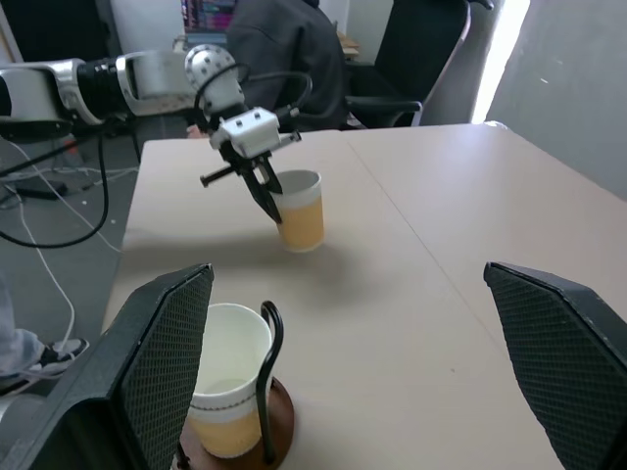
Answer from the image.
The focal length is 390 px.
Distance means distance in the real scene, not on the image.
[INFO] Distance (pixel column 452, row 329, pixel column 313, row 25): 99 centimetres
[INFO] pixel column 171, row 65 z-depth: 39 centimetres
[INFO] distant one of pixel column 383, row 326, pixel column 313, row 25: pixel column 313, row 25
[INFO] pixel column 115, row 323 depth value: 7 centimetres
